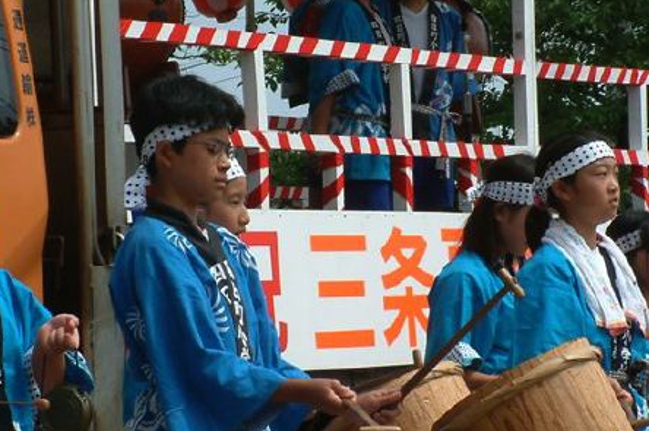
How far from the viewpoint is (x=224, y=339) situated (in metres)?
6.05

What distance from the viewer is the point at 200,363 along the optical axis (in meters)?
5.81

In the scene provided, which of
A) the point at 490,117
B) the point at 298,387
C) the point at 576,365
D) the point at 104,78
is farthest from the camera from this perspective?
the point at 490,117

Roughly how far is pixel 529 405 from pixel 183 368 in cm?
126

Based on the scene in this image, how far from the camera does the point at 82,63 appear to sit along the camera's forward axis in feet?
26.7

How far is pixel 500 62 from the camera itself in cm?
1189

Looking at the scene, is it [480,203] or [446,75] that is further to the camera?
[446,75]

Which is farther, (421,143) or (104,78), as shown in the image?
(421,143)

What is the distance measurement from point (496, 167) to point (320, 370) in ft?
5.18

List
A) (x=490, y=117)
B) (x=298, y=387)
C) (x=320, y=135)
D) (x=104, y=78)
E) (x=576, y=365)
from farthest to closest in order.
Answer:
1. (x=490, y=117)
2. (x=320, y=135)
3. (x=104, y=78)
4. (x=576, y=365)
5. (x=298, y=387)

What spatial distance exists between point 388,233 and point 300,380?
15.6 ft

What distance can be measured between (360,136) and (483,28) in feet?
6.27

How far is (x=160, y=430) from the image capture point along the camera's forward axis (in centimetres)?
602

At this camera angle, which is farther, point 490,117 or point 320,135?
point 490,117

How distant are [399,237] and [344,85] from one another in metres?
0.88

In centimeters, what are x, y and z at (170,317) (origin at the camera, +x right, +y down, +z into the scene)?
(-35, 23, 590)

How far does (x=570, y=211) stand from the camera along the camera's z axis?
785cm

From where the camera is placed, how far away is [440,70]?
38.9ft

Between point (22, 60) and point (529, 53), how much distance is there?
5.07m

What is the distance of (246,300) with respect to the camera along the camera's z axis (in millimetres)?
6259

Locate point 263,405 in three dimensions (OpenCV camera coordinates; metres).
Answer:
(-0.13, 0.42, 5.76)

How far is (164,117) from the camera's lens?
6.29m

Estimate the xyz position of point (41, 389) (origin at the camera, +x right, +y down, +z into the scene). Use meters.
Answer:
(-0.66, 0.40, 6.06)
